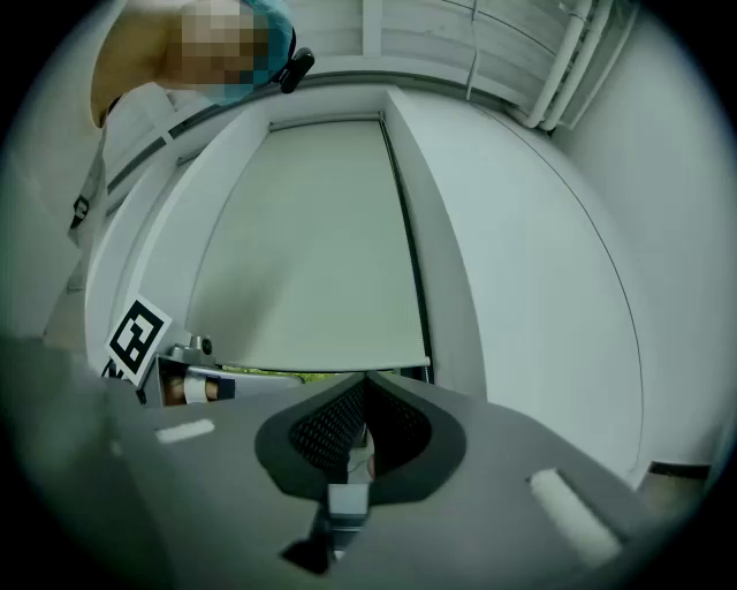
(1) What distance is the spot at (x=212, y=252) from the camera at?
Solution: about 51.7 cm
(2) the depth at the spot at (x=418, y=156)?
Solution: about 41.7 cm
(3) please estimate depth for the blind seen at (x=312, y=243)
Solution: about 52.0 cm
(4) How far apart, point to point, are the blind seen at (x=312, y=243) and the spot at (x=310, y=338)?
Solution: about 28.6 cm
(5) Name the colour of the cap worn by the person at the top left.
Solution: Light blue
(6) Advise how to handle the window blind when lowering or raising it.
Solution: Move it slowly and keep it level
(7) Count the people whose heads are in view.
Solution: There is one person whose head is in view.
